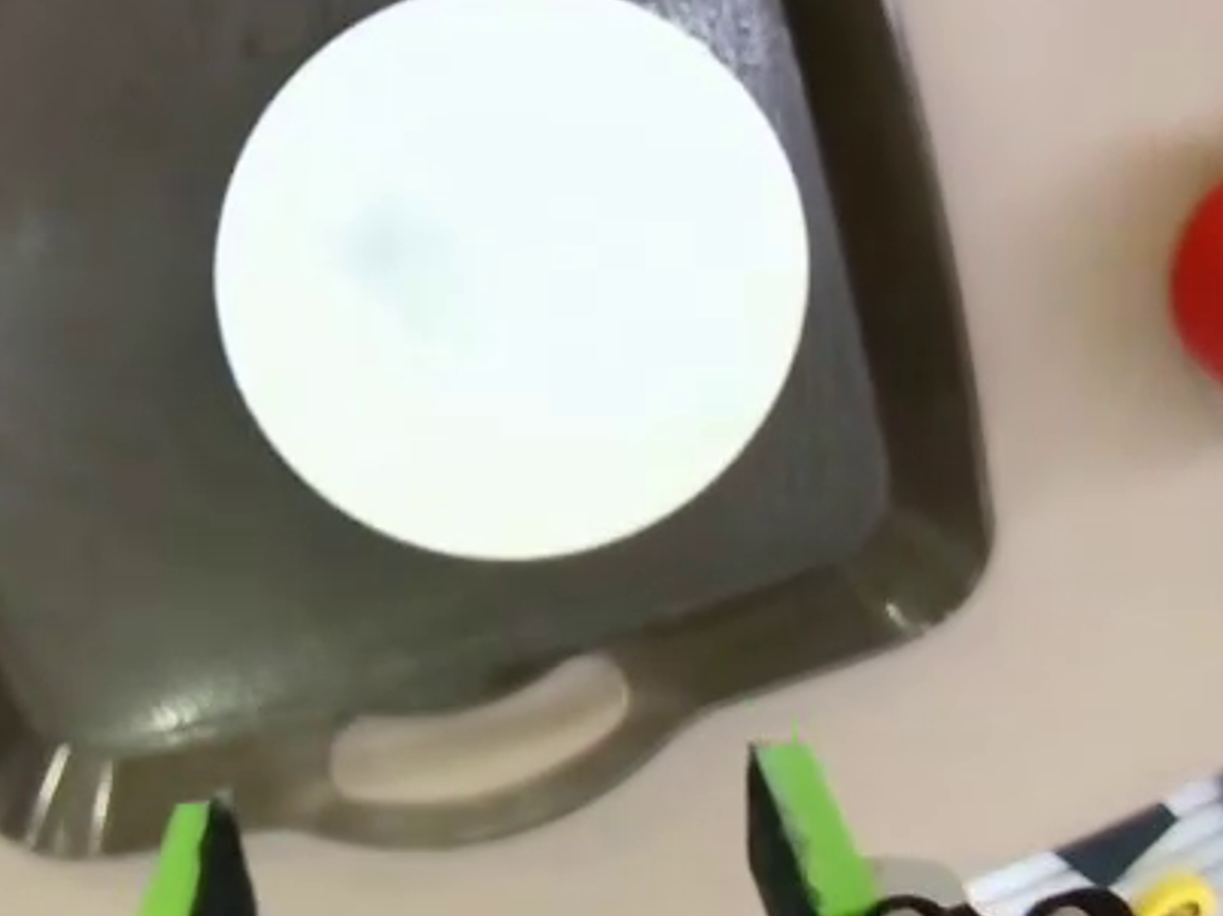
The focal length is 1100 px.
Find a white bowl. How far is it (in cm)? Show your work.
Position in the image: (514, 262)
Endpoints: (303, 479), (717, 65)
Apparent span = √((717 - 303)² + (479 - 65)²) = 585 px
Physical span ≈ 11.0 cm
Depth = focal length · physical span / apparent span = 1100 · 11.0 / 585 = 20.7 cm
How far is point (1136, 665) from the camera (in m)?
0.297
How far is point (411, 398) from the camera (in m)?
0.212
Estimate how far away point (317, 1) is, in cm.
23.8
